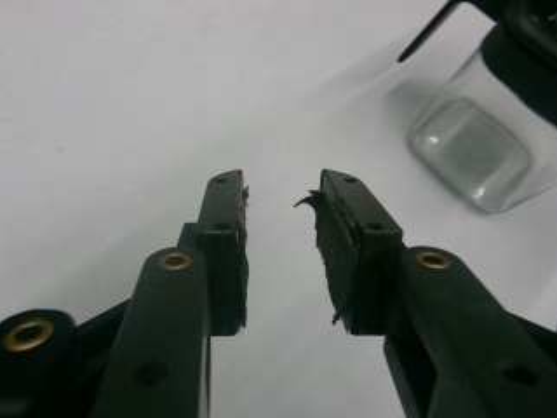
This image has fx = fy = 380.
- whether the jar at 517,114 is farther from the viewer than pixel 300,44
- nope
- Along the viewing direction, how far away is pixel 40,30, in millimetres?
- 210 millimetres
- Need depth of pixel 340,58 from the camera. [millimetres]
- 253 millimetres
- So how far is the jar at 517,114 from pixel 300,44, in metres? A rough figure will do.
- 0.13 metres
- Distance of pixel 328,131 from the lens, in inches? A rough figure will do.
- 9 inches
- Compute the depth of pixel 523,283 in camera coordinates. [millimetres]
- 212 millimetres
